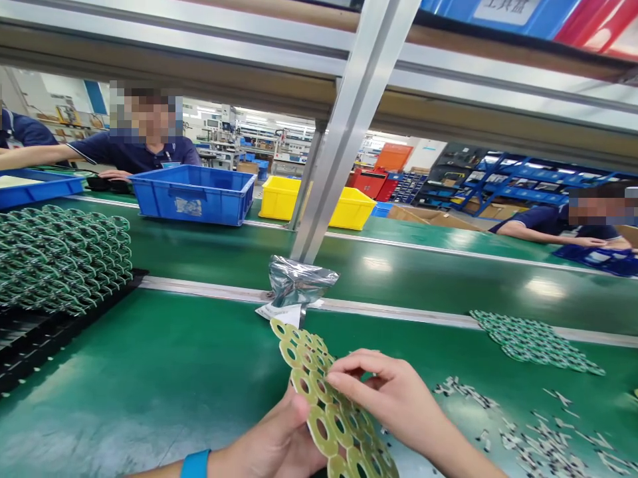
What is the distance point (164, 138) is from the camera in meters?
0.903

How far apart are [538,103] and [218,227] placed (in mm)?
761

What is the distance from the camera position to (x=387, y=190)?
546.6cm

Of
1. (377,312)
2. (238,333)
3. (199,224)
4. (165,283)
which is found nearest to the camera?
(238,333)

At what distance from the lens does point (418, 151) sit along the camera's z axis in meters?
5.100

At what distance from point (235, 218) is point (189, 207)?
5.99 inches

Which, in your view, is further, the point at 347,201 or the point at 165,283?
the point at 347,201

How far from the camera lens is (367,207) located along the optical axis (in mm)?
910

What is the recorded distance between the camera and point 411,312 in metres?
0.507

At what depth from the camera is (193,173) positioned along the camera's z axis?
0.946 meters

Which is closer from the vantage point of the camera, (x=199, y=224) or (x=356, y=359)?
(x=356, y=359)

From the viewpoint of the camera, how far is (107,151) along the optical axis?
84.7cm

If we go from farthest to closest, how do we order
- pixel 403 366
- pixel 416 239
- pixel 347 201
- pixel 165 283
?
pixel 416 239, pixel 347 201, pixel 165 283, pixel 403 366

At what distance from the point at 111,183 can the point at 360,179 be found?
466.1 centimetres

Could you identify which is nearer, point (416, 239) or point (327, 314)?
point (327, 314)

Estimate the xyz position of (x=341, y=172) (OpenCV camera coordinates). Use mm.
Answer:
(26, -106, 261)

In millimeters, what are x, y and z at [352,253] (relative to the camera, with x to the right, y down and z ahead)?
(328, 205, 2219)

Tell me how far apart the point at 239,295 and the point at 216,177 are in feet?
2.950

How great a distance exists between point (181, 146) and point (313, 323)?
1.220m

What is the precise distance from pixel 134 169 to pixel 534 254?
2.223 meters

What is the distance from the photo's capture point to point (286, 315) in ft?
1.131

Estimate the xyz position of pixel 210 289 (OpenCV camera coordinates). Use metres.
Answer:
(-0.224, 0.140, 0.402)

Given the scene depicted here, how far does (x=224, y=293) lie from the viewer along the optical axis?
40.4 centimetres
